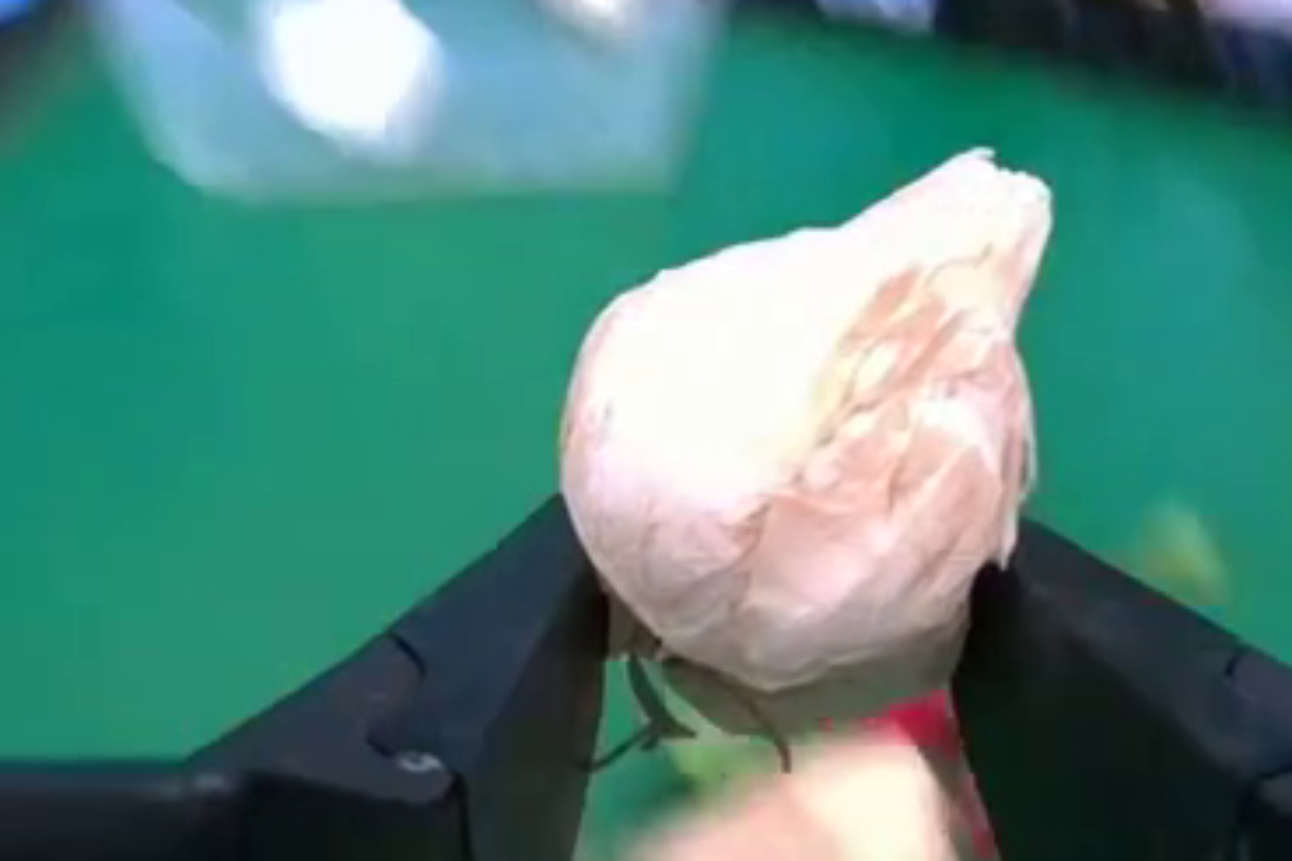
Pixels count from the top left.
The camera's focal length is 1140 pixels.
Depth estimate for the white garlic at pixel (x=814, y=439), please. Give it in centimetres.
8.6 cm
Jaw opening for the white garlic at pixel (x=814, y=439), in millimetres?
38 mm
